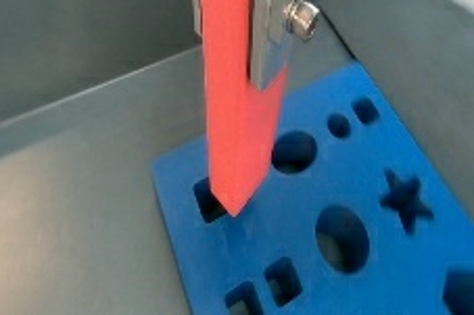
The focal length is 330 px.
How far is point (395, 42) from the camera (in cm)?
37.8
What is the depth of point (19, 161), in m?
0.33
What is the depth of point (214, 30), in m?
0.14
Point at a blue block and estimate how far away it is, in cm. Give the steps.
Location: (353, 255)
Edge pixels: (187, 291), (461, 208)
Size in pixels = sqrt((461 - 187)^2 + (291 - 208)^2) = 286 px
Actual size ≈ 23.4 cm
Distance = focal length * actual size / size in pixels = 330 * 23.4 / 286 = 27.0 cm
